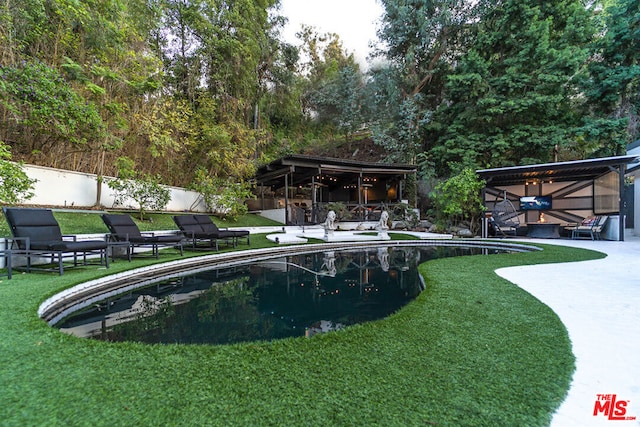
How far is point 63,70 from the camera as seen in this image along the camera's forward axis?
7.02 m

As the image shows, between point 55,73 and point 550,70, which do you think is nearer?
point 55,73

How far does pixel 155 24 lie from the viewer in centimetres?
1062

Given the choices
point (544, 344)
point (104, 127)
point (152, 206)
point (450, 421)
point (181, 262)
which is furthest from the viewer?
point (152, 206)

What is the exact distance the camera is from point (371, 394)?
1.38 metres

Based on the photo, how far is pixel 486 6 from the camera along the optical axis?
15812 mm

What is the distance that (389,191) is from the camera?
19.9 meters

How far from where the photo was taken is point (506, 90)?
14.9 meters

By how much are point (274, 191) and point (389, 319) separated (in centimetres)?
1851

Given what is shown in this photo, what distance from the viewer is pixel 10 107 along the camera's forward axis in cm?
580

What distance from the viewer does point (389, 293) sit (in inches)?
148

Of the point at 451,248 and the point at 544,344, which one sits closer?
the point at 544,344

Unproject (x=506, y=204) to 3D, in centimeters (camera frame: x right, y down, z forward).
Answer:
(800, -39, 1169)

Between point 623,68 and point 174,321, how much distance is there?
20323mm

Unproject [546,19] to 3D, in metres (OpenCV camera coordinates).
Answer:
(11.62, -9.95, 13.98)

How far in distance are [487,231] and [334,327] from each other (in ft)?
38.5

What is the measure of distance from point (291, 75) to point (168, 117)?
9795mm

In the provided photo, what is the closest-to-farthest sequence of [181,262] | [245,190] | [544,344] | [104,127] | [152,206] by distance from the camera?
1. [544,344]
2. [181,262]
3. [104,127]
4. [152,206]
5. [245,190]

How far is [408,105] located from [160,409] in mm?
18896

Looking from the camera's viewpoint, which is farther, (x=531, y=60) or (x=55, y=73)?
(x=531, y=60)

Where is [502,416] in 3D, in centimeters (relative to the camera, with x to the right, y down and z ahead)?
(82, 91, 123)

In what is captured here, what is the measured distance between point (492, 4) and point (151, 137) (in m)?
19.3

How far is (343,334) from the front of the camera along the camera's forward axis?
2203 millimetres
